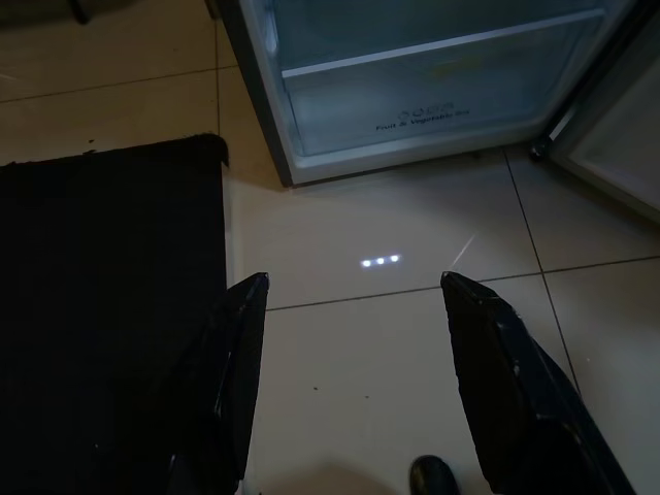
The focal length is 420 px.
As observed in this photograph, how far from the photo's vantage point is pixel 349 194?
84.5 cm

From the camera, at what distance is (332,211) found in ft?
2.740

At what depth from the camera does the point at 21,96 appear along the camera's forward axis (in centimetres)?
95.7

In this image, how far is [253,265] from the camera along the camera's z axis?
2.639 ft

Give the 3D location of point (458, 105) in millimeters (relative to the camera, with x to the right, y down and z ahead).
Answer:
(211, -240, 720)

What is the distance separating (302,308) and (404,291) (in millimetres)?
192

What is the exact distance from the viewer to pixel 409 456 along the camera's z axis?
66.6 centimetres

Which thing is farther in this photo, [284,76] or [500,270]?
[500,270]

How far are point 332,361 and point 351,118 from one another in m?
0.420

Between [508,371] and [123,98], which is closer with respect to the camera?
[508,371]

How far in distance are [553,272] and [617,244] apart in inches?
5.56

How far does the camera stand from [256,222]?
0.833m

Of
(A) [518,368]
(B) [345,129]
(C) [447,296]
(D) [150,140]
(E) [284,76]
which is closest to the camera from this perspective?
(A) [518,368]

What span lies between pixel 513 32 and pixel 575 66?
158 millimetres

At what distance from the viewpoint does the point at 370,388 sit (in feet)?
2.329

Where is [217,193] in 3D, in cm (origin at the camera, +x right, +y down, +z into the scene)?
(-24.5, -10.4, 85.6)

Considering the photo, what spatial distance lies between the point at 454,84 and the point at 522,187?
29.0 centimetres

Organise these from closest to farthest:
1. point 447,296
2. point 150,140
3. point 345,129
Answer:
point 447,296 < point 345,129 < point 150,140

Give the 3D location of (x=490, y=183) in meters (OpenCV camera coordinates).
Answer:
(0.310, -0.123, 0.839)

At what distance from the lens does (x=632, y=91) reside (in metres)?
0.583

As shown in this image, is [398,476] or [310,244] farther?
[310,244]

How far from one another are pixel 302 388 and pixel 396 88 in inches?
20.39

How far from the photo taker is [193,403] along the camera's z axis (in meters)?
0.064
